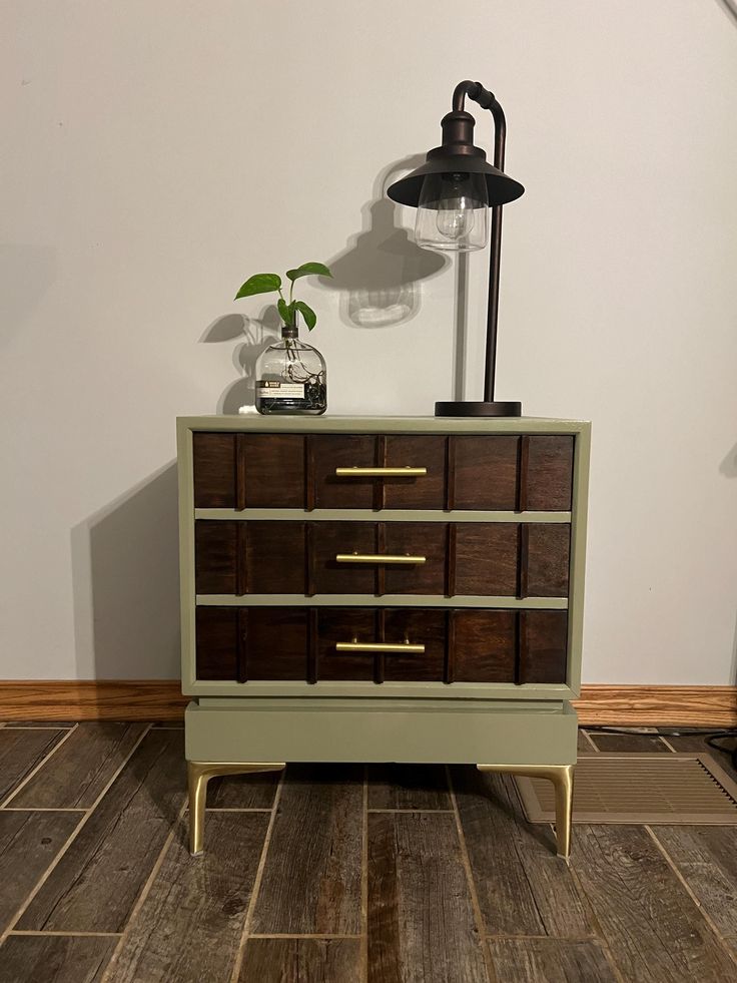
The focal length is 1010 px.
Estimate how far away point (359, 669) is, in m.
1.391
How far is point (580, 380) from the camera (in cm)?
176.9
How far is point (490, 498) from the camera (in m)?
1.359
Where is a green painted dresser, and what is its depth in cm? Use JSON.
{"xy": [382, 593], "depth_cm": 138.1}
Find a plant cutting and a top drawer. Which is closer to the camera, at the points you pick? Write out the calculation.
Plant cutting: at (289, 355), depth ≈ 161.1 cm
Top drawer: at (383, 471), depth ≈ 134.6 cm
Depths: 134.6 < 161.1
Closer to the camera: top drawer
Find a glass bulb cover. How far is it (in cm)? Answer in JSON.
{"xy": [453, 212], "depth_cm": 152.0}
